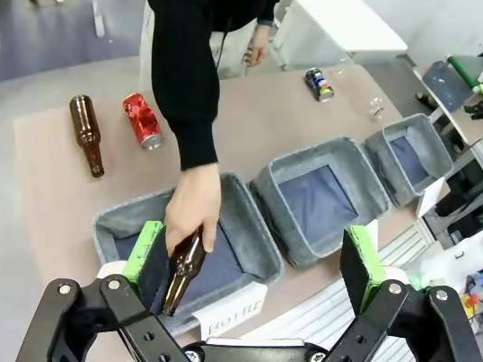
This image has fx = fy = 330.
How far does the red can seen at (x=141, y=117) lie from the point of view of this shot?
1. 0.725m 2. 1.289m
1.
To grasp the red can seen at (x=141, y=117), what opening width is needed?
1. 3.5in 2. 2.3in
2.
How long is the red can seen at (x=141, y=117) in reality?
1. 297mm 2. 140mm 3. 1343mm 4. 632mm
2.
